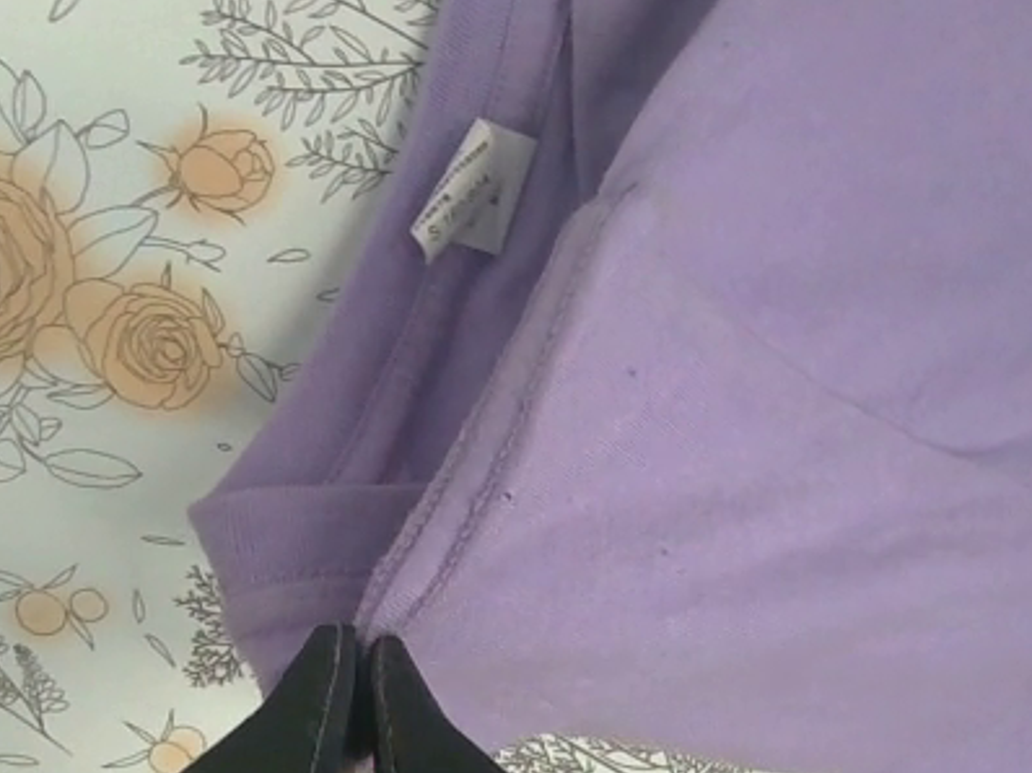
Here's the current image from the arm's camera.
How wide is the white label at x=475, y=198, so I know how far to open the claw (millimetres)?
17 millimetres
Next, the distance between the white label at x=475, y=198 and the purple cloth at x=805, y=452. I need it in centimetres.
9.3 centimetres
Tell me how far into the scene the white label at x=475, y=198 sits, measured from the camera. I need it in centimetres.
20.9 centimetres
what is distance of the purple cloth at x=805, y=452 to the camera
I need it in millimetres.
226 millimetres
